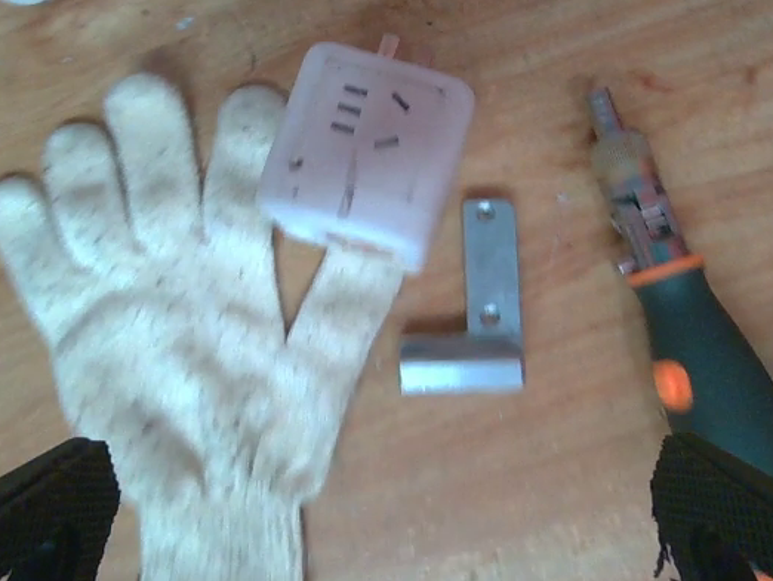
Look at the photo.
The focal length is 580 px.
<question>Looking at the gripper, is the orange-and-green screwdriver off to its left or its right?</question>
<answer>Right, as far as I can tell.</answer>
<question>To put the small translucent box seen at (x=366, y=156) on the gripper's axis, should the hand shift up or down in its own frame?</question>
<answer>Move the gripper up.</answer>
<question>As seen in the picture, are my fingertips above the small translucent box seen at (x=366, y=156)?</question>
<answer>No.</answer>
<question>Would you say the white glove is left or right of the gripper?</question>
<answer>Left!</answer>
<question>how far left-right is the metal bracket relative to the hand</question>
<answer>3.5 centimeters to the right or so.</answer>
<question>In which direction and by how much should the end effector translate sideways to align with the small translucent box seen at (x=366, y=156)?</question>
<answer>Just about 0.6 centimeters to the left.</answer>
